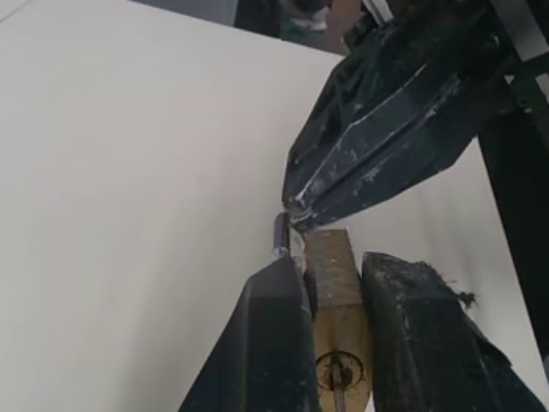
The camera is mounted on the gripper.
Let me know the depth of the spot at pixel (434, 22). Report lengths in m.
The camera is 0.143 metres from the spot at pixel (434, 22).
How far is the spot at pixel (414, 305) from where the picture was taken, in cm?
Maybe 7.7 centimetres.
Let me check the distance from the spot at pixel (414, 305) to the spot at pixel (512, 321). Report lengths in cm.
It's about 28.0 centimetres.
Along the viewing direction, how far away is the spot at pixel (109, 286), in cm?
It's 28.2 centimetres away.
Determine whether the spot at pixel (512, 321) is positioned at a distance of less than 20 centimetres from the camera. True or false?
false
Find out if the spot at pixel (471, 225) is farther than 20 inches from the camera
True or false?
false
